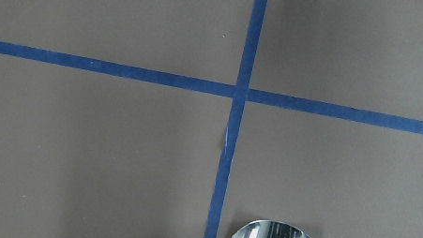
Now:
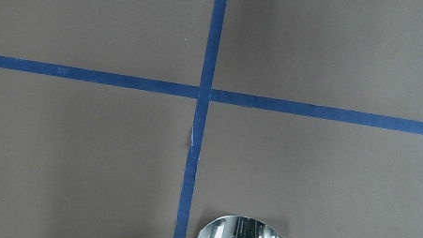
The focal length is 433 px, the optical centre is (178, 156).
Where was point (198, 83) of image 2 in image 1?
[234, 82]
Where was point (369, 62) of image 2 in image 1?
[415, 65]
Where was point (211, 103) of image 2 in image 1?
[247, 103]
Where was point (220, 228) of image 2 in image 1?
[254, 232]
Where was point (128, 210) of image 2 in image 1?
[158, 210]
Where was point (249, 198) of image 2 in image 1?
[283, 202]
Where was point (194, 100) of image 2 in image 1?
[230, 99]
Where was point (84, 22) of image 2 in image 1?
[119, 14]
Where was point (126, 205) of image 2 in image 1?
[155, 205]
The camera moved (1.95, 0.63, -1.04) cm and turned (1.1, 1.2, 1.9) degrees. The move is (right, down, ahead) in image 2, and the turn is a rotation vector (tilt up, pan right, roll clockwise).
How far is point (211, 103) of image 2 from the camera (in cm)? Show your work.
Match in image 1: (247, 103)
Lens distortion: small
Corrected for the turn = (247, 103) rotated by (-1.1, -1.2, -1.9) degrees = (236, 109)
Shift in x = 236 - 211 = 25 px
Pixels from centre = 236 - 178 = 58 px
Depth = (focal length × move right - pixels from centre × move ahead) / shift = (433 × 1.95 - 58 × (-1.04)) / 25 = (844.35 - (-60.32)) / 25 = 904.67 / 25 = 36.2 cm
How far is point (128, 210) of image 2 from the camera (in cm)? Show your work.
Match in image 1: (158, 210)
Lens distortion: small
Corrected for the turn = (158, 210) rotated by (-1.1, -1.2, -1.9) degrees = (151, 219)
Shift in x = 151 - 128 = 23 px
Pixels from centre = 151 - 178 = -27 px
Depth = (focal length × move right - pixels from centre × move ahead) / shift = (433 × 1.95 - (-27) × (-1.04)) / 23 = (844.35 - 28.08) / 23 = 816.27 / 23 = 35.5 cm
